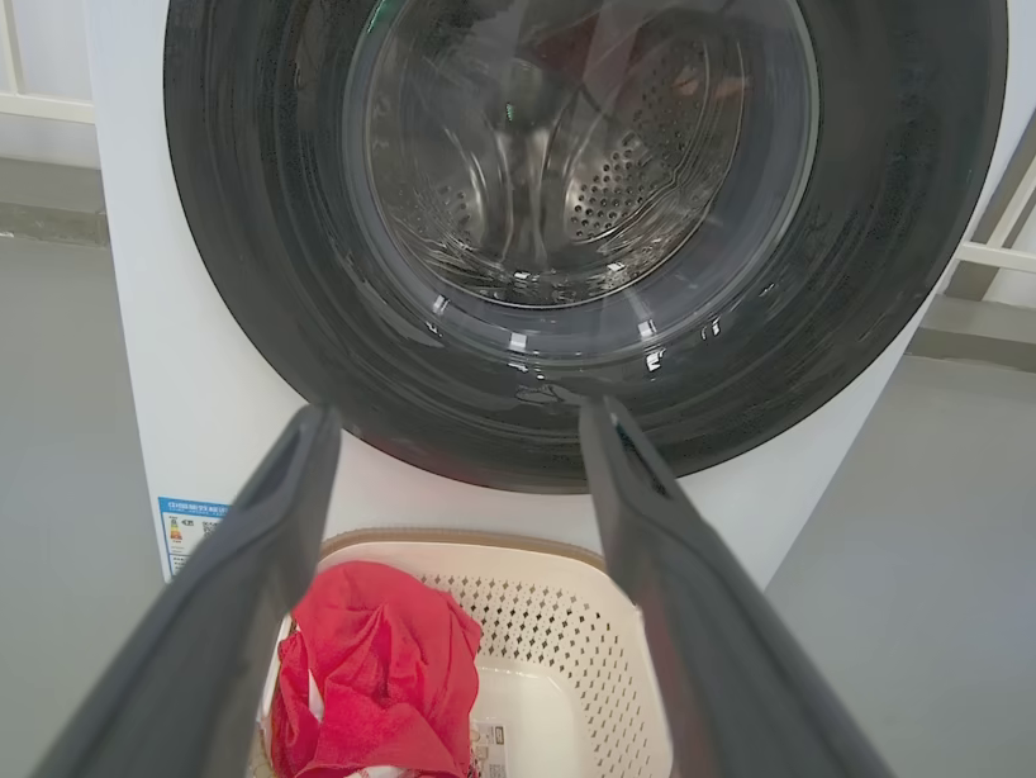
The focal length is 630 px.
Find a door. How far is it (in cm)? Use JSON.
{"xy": [266, 184], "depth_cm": 35.8}
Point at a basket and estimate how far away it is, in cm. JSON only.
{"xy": [557, 640], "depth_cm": 54.3}
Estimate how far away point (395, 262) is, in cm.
41.8
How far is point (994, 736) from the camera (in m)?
0.565
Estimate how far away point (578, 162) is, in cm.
41.9
